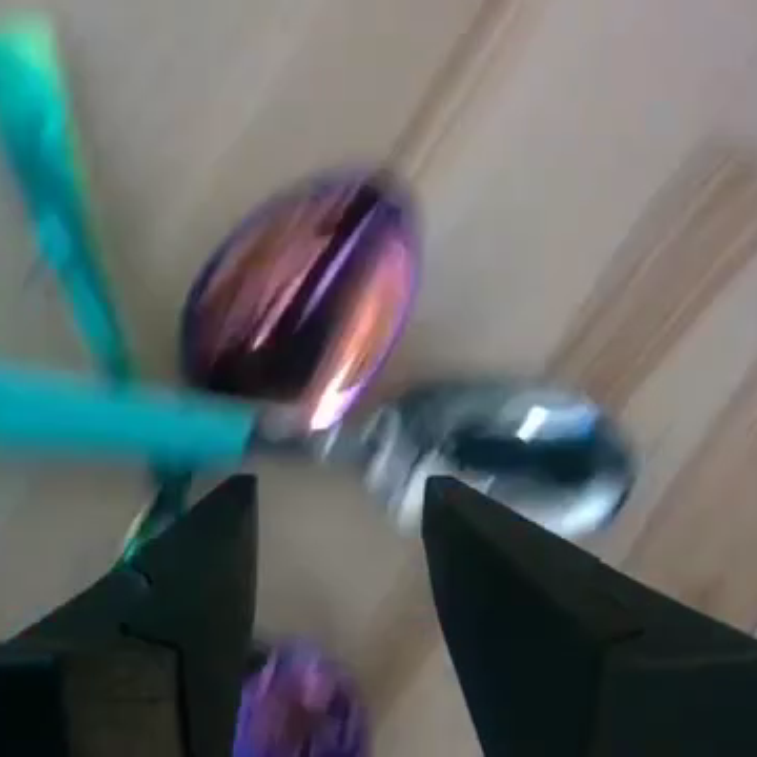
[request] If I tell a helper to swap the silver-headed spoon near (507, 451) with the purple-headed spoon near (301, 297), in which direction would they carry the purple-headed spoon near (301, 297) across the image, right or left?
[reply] right
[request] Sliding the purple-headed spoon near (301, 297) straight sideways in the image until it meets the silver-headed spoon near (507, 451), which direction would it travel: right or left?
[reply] right
